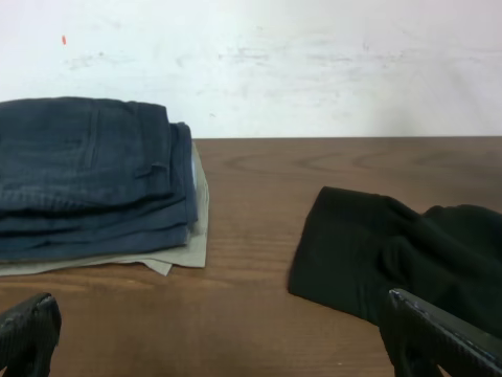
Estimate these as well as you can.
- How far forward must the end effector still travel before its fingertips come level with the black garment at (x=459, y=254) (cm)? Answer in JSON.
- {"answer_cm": 19.4}
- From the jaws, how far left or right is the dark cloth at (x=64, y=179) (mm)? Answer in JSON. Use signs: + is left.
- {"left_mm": 157}
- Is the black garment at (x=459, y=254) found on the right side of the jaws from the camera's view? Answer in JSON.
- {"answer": true}
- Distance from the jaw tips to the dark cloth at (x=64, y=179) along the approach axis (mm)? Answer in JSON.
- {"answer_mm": 238}
